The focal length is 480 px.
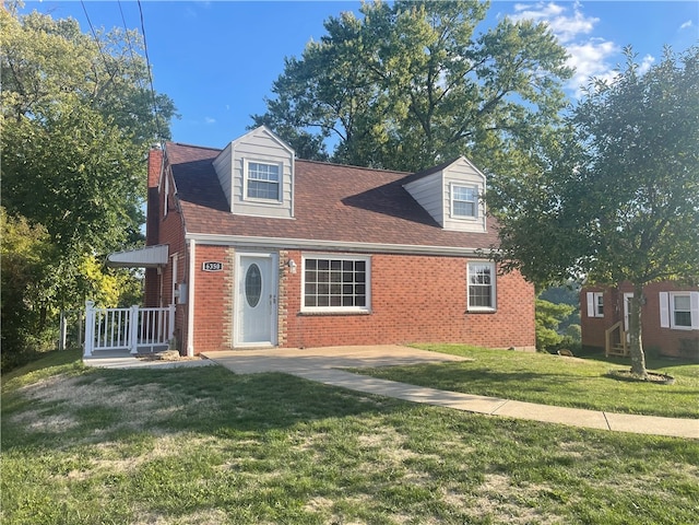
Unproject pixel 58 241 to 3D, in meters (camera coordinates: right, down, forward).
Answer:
(-9.78, -0.72, 16.08)

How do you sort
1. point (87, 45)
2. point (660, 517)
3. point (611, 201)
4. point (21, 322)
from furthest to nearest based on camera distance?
point (87, 45)
point (21, 322)
point (611, 201)
point (660, 517)

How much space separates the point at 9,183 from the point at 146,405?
14.2m

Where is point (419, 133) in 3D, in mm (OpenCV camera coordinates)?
(4420, -8053, 30031)

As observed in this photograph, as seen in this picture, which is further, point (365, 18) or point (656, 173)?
point (365, 18)

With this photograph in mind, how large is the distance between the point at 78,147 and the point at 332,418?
15019mm

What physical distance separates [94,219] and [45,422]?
11761 millimetres

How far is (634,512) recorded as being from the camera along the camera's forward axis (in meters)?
3.60

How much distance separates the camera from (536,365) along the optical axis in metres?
10.6

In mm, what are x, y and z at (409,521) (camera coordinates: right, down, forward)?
(438, 1900, 3520)

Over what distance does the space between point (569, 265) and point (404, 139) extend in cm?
2206

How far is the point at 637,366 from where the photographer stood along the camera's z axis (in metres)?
9.12

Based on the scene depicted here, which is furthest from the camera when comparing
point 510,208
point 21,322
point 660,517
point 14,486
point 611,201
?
point 21,322

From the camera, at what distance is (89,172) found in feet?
53.6

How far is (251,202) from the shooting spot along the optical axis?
43.4ft

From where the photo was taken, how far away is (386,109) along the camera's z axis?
29031mm

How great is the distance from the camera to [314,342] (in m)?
13.0

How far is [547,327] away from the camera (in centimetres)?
2514

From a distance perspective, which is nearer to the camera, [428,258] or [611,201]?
[611,201]

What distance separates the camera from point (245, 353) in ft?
37.8

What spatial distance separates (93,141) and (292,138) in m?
16.8

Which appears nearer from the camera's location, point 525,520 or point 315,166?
point 525,520

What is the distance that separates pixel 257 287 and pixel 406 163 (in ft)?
60.3
